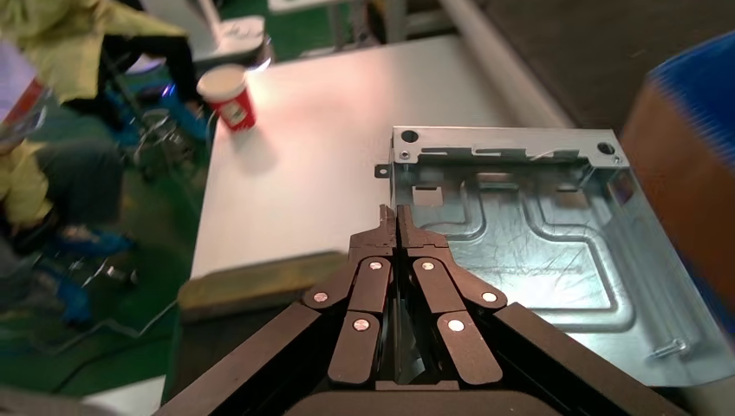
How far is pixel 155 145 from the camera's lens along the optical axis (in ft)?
6.49

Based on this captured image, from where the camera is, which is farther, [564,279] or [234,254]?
[234,254]

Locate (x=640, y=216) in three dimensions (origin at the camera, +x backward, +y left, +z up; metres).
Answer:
(-0.174, -0.126, -0.002)

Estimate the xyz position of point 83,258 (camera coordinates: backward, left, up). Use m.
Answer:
(-1.487, 1.137, -0.187)

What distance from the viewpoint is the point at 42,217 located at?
3.954ft

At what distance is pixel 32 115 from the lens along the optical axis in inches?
97.37

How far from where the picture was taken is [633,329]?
0.510 ft

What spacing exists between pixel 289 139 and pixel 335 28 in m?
2.11

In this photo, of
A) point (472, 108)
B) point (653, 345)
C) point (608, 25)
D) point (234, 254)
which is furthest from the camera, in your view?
point (472, 108)

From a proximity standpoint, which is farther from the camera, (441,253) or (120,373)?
(120,373)

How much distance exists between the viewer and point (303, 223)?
23.85 inches

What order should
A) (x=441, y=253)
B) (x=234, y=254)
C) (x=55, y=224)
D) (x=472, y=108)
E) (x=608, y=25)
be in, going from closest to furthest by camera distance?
(x=441, y=253) < (x=608, y=25) < (x=234, y=254) < (x=472, y=108) < (x=55, y=224)

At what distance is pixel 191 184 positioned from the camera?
189.0 cm

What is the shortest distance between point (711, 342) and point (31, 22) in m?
2.12

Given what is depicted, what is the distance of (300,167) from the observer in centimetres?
68.7

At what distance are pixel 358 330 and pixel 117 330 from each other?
5.608 ft

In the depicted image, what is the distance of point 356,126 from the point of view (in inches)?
28.63

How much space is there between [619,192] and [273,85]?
80.8cm

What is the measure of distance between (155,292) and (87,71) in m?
0.94

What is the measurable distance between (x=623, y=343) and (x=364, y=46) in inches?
61.06

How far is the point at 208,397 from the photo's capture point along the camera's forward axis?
0.07 m

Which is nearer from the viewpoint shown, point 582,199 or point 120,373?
point 582,199

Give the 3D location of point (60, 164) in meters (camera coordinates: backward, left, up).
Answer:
(-1.242, 1.028, 0.158)
